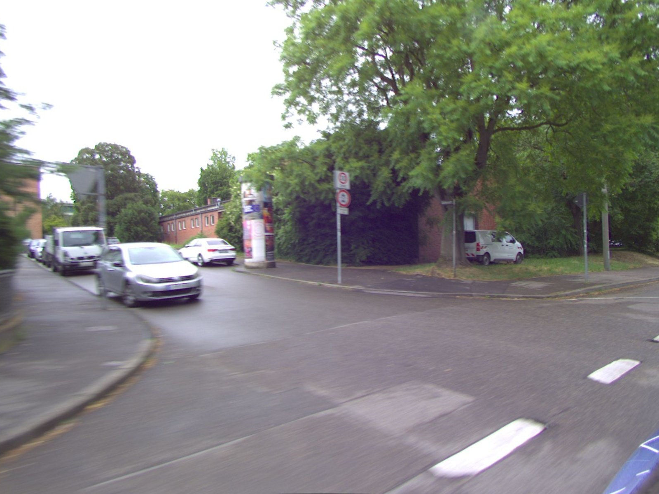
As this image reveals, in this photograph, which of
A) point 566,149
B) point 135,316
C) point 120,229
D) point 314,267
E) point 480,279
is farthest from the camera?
point 120,229

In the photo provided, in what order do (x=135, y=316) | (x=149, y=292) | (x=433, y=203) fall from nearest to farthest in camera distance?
(x=135, y=316)
(x=149, y=292)
(x=433, y=203)

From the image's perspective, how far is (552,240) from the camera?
2813 cm

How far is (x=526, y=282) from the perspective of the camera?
13706 mm

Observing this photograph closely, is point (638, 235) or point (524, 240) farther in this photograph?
point (638, 235)

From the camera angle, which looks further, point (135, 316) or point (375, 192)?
point (375, 192)

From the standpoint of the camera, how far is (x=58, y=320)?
281 inches

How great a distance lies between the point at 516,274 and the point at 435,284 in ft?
16.4

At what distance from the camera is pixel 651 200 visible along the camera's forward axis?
3176 cm

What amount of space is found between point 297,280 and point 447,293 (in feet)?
16.8

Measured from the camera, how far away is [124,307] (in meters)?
8.92

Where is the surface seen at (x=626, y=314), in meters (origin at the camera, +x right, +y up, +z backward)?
(6.15, -1.34, -8.55)

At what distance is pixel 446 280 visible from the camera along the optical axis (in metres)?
14.1

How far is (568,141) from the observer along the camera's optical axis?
18855 millimetres

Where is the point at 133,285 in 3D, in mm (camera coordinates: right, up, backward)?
(-4628, -868, -9597)

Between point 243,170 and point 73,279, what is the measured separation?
302 inches

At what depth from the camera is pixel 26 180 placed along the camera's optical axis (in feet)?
18.2

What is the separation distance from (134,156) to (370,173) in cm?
6680

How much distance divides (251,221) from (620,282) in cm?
1447

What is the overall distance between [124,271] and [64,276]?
891 cm

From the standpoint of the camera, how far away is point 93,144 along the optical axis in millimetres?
64873

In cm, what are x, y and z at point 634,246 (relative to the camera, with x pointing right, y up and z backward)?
(2729, 6, -3689)

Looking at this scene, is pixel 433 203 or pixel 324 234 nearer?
pixel 324 234
